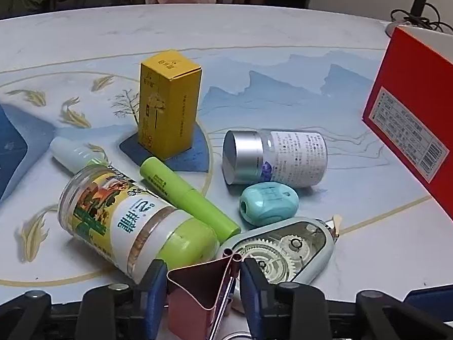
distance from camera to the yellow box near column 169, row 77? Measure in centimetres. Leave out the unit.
24.3
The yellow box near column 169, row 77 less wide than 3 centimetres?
no
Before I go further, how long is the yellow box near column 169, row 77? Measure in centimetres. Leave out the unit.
8.1
